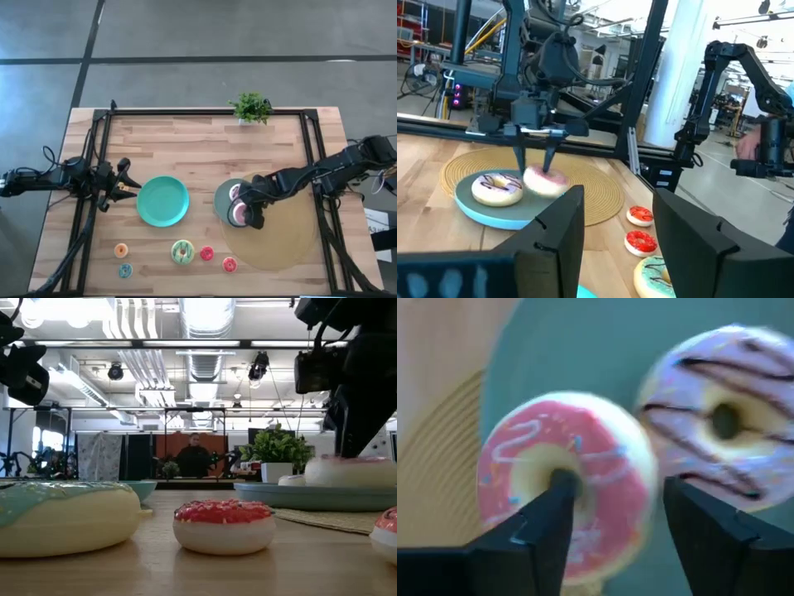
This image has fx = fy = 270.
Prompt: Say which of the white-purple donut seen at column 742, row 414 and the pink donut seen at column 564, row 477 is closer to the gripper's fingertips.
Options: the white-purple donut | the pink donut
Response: the pink donut

